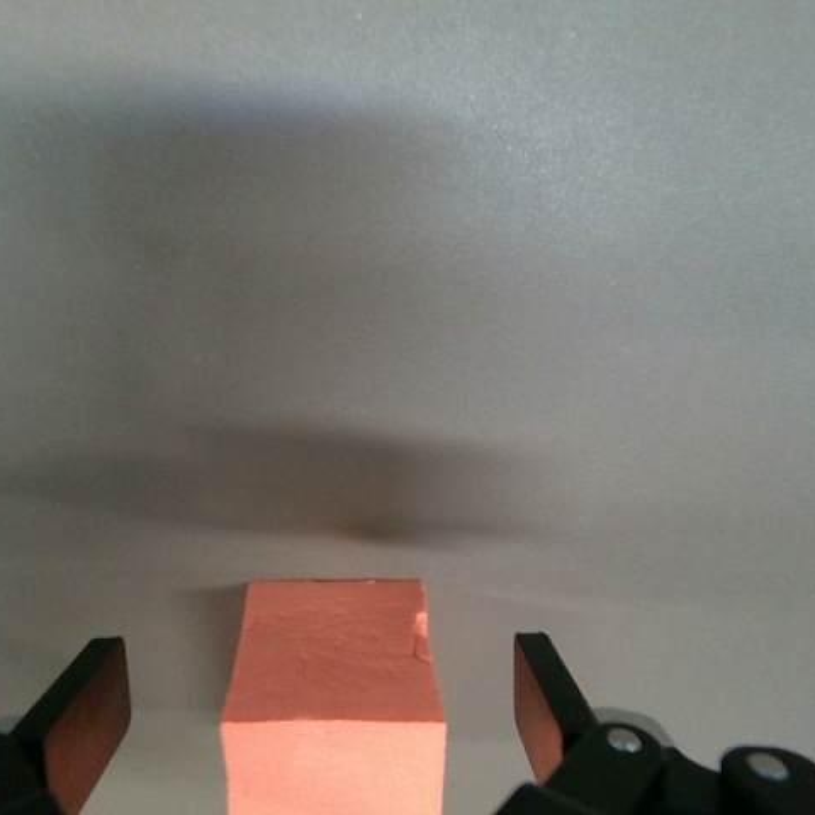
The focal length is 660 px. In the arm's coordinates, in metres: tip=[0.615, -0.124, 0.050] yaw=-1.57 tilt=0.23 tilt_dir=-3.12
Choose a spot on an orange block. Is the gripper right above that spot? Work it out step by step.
Orange block: pixel (333, 717)
Where the gripper would land: (329, 536)
Offset right in the image: about 0.002 m
Offset up in the image: about -0.019 m
Image right, in the arm's axes = (cos(yaw), sin(yaw)) = (cos(-1.57), sin(-1.57)) = (0.001, -1.000)
Image up, in the arm's axes = (-sin(yaw), cos(yaw)) = (1.000, 0.001)
Move = offset right * image right + offset up * image up = 0.002 * (0.001, -1.000) + (-0.019) * (1.000, 0.001) = (-0.019, -0.002) m
New position = tip + move = (0.615, -0.124) + (-0.019, -0.002) = (0.596, -0.126) m
Length of the move = sqrt((-0.019)^2 + (-0.002)^2) = 0.019 m
Lined up (within 0.02 m)? 0.019 < 0.02, so yes
